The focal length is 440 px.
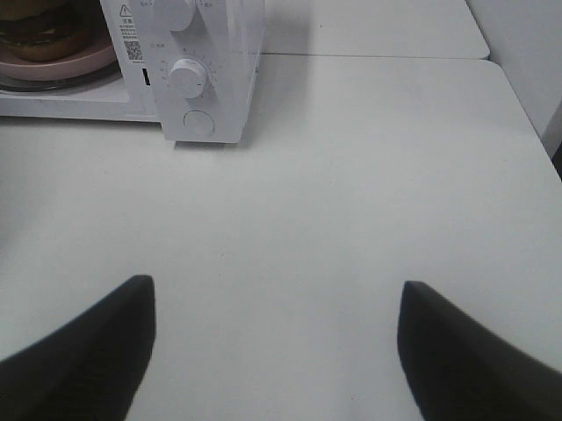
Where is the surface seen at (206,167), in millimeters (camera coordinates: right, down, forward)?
(-87, -32, 516)

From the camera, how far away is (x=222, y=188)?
0.49 meters

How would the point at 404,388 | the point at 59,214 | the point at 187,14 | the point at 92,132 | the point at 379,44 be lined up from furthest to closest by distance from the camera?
the point at 379,44, the point at 92,132, the point at 59,214, the point at 187,14, the point at 404,388

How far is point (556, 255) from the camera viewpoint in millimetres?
421

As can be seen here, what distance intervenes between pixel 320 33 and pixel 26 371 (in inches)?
28.49

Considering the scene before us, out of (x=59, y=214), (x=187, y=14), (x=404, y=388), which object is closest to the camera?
(x=404, y=388)

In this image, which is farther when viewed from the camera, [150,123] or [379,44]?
[379,44]

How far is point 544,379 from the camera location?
7.6cm

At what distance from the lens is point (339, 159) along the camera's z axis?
0.52 meters

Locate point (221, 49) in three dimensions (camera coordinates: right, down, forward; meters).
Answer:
(-0.059, -0.146, 0.441)

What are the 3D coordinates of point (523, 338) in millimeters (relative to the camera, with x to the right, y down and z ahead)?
(200, 119, 365)

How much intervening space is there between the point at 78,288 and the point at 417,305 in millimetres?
375

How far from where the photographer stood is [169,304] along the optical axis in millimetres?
393

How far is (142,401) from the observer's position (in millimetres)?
338

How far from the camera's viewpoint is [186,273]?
1.362ft

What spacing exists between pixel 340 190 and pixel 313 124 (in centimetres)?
12.2

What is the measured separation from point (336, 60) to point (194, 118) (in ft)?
0.91

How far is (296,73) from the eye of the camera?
650 millimetres

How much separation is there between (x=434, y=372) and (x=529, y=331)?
0.33 metres

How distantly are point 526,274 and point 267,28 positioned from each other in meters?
0.55

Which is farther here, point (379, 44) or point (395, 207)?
point (379, 44)

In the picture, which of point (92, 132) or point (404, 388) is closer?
point (404, 388)

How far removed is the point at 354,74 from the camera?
643 millimetres
